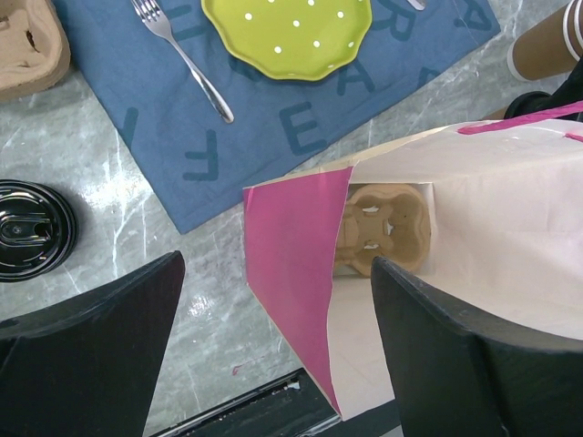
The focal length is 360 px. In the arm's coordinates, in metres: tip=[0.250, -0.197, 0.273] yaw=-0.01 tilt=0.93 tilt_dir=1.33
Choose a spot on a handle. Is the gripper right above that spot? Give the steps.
Handle: pixel (215, 97)
Going straight down, the gripper lands at: (218, 239)
Offset right in the picture ≈ -0.008 m
Offset up in the picture ≈ 0.155 m
Picture right, in the arm's axes = (cos(yaw), sin(yaw)) = (cos(-0.01), sin(-0.01)) = (1.000, -0.010)
Picture up, in the arm's axes = (-sin(yaw), cos(yaw)) = (0.010, 1.000)
Move = offset right × picture right + offset up × picture up = -0.008 × (1.000, -0.010) + 0.155 × (0.010, 1.000) = (-0.006, 0.155) m
New position = tip + move = (0.250, -0.197) + (-0.006, 0.155) = (0.244, -0.042) m
Length of the move = √((-0.006)² + 0.155²) = 0.155 m
Lined up (within 0.02 m)? 0.155 ≥ 0.02, so no
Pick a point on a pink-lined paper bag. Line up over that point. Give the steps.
Pink-lined paper bag: pixel (503, 193)
Going straight down, the gripper lands at: (218, 239)
Offset right in the picture ≈ 0.227 m
Offset up in the picture ≈ 0.046 m
Picture right, in the arm's axes = (cos(yaw), sin(yaw)) = (cos(-0.01), sin(-0.01)) = (1.000, -0.010)
Picture up, in the arm's axes = (-sin(yaw), cos(yaw)) = (0.010, 1.000)
Move = offset right × picture right + offset up × picture up = 0.227 × (1.000, -0.010) + 0.046 × (0.010, 1.000) = (0.227, 0.044) m
New position = tip + move = (0.250, -0.197) + (0.227, 0.044) = (0.477, -0.153) m
Length of the move = √(0.227² + 0.044²) = 0.231 m
Lined up already (within 0.02 m)? 0.231 ≥ 0.02, so no
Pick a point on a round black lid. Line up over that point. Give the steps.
Round black lid: pixel (37, 218)
Going straight down, the gripper lands at: (218, 239)
Offset right in the picture ≈ -0.166 m
Offset up in the picture ≈ 0.019 m
Picture right, in the arm's axes = (cos(yaw), sin(yaw)) = (cos(-0.01), sin(-0.01)) = (1.000, -0.010)
Picture up, in the arm's axes = (-sin(yaw), cos(yaw)) = (0.010, 1.000)
Move = offset right × picture right + offset up × picture up = -0.166 × (1.000, -0.010) + 0.019 × (0.010, 1.000) = (-0.166, 0.021) m
New position = tip + move = (0.250, -0.197) + (-0.166, 0.021) = (0.084, -0.176) m
Length of the move = √((-0.166)² + 0.021²) = 0.167 m
Lined up already (within 0.02 m)? 0.167 ≥ 0.02, so no
